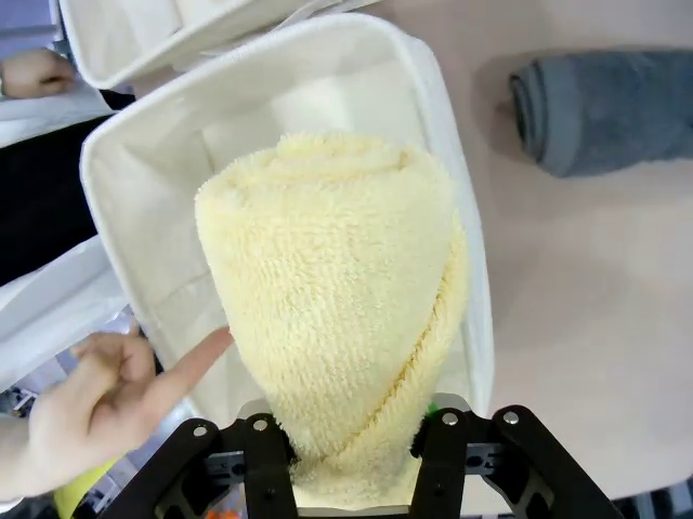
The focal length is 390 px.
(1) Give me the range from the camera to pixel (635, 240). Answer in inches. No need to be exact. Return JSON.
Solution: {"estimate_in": 10}
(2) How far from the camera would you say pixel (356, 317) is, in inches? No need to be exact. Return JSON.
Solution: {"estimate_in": 3}
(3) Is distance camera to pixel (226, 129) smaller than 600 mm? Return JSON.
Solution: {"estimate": true}
